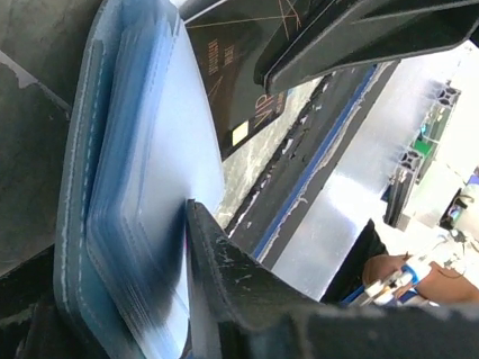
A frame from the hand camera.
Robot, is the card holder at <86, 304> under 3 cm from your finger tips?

Nope.

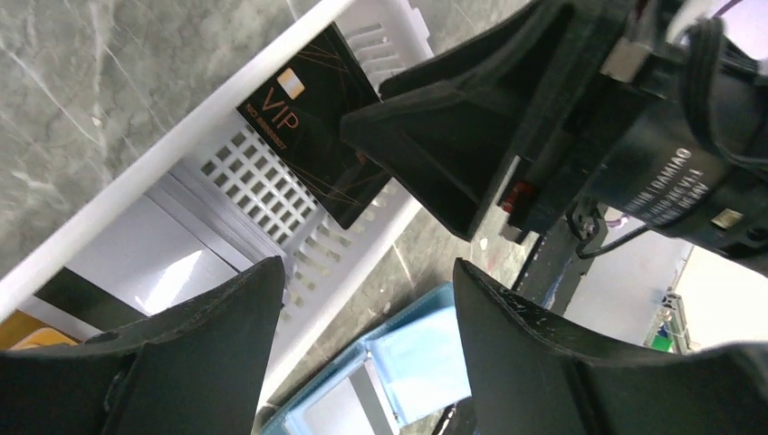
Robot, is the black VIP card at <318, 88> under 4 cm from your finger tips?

Nope.

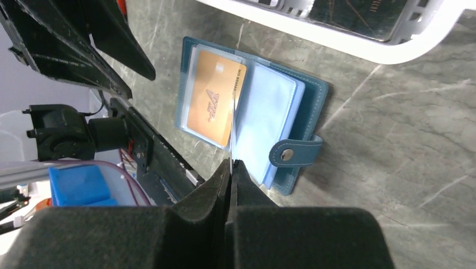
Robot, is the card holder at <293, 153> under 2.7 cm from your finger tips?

Nope.

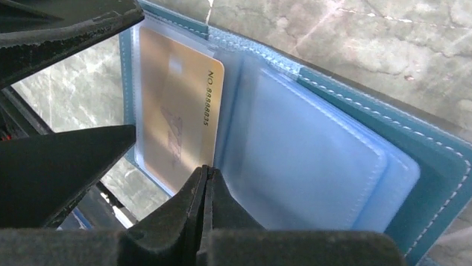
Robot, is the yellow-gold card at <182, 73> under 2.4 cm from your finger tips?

Nope.

